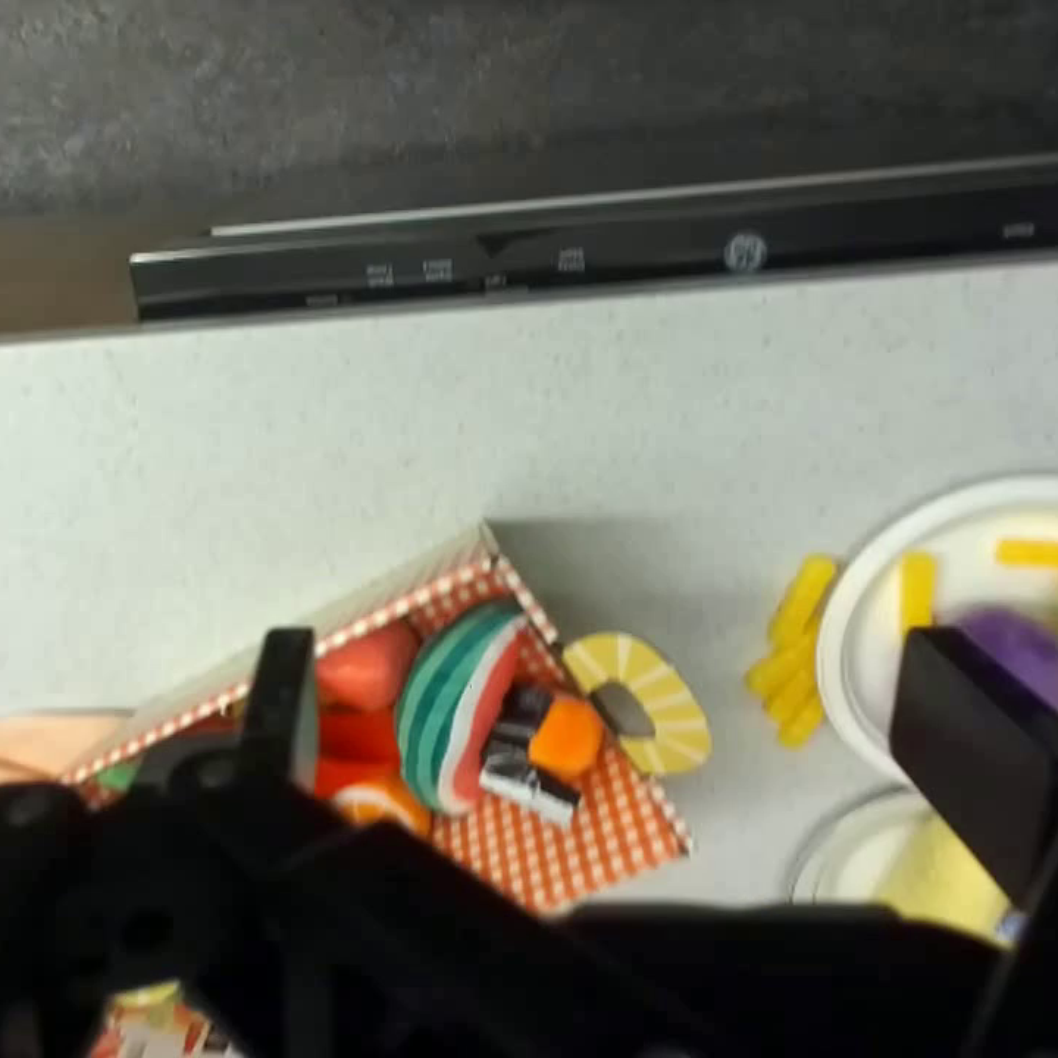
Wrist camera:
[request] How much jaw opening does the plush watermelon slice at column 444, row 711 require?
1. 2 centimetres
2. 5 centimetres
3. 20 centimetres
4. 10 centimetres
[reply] 2.
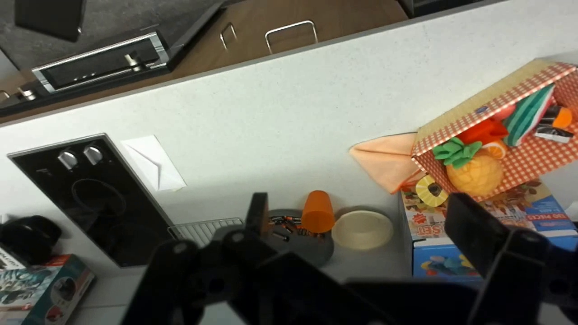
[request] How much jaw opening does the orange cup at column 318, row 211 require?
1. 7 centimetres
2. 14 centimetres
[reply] 1.
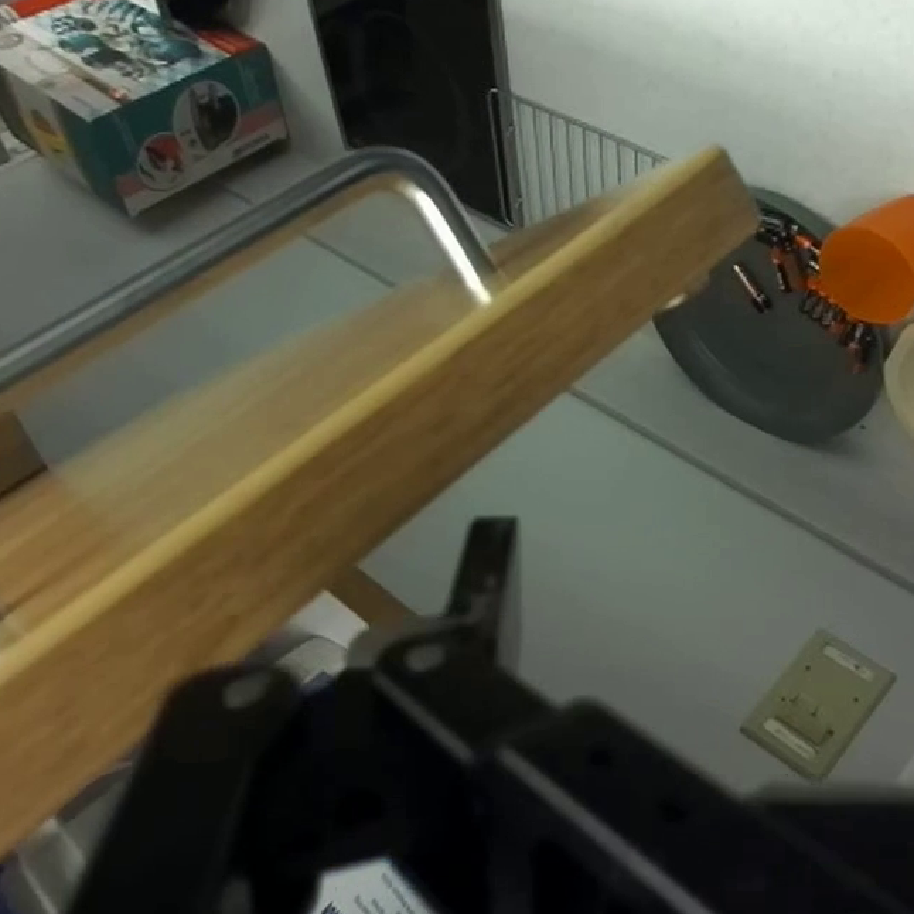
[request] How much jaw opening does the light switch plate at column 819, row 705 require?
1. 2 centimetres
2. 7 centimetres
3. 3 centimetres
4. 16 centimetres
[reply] 2.
